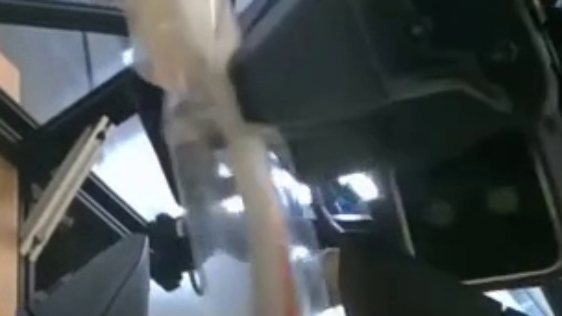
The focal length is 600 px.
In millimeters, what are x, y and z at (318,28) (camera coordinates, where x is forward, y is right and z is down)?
(113, 7, -24)

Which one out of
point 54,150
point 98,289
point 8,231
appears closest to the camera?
point 98,289

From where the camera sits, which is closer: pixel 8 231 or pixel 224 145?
pixel 224 145

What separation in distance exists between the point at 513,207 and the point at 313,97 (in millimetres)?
94

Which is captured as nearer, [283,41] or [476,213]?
[283,41]

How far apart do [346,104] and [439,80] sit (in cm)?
2.9

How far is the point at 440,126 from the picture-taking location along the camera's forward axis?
0.490ft

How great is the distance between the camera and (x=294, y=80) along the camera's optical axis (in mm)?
107

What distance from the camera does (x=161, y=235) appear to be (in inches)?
29.18

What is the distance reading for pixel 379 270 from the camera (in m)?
0.092

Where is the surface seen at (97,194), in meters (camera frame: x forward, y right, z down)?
(0.666, -0.211, 0.043)

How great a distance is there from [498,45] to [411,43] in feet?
0.065

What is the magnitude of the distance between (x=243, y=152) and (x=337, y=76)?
0.089ft

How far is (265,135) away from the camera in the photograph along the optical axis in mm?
101

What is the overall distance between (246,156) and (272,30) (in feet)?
0.078

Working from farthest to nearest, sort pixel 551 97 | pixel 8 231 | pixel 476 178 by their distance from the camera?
pixel 8 231, pixel 476 178, pixel 551 97

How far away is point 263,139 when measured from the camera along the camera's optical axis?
10.1 centimetres

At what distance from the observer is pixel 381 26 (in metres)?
0.128

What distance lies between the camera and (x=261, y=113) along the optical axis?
3.95 inches

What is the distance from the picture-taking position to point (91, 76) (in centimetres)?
365.9

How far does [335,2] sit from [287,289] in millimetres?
55

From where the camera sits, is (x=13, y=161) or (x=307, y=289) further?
(x=13, y=161)

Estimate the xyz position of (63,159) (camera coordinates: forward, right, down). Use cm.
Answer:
(55.7, -21.0, 0.2)
